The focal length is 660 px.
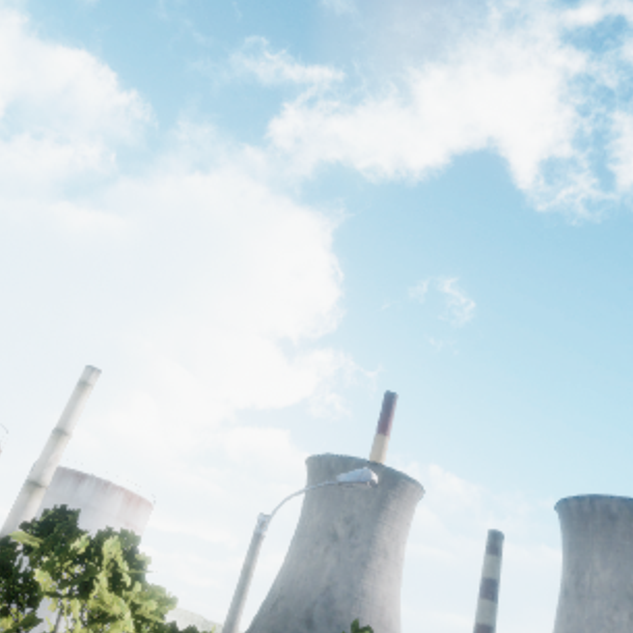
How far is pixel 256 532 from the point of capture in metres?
15.2

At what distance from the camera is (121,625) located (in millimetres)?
28117

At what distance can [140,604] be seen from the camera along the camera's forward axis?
29785 millimetres

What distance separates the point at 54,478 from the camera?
220ft

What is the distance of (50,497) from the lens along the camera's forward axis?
66175 millimetres

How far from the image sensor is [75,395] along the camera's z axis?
63163mm
